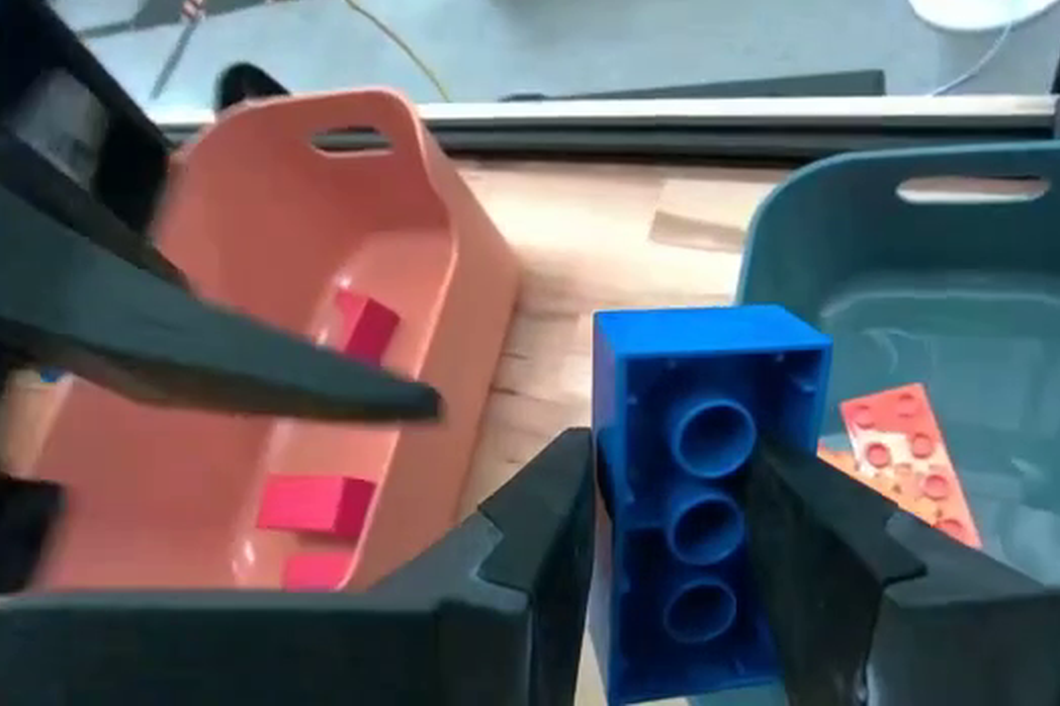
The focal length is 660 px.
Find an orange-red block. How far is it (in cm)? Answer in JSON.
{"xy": [318, 504], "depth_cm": 34.6}
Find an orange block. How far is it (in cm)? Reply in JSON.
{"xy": [903, 464], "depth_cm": 24.6}
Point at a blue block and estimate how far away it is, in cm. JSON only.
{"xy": [709, 373], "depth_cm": 9.4}
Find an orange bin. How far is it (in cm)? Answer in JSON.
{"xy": [314, 237], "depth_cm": 42.1}
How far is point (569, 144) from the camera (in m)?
0.385
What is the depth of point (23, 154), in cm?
10.6
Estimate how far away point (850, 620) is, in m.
0.068
